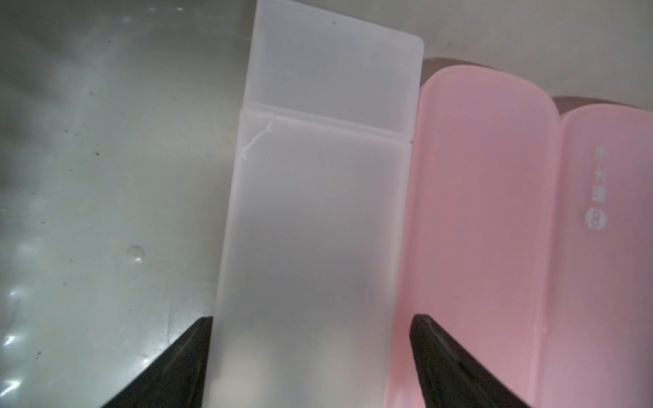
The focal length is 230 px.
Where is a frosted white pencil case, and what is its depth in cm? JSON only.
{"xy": [311, 229], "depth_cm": 11.1}
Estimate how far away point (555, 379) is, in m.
0.122
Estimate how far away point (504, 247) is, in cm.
12.1
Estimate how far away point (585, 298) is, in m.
0.120
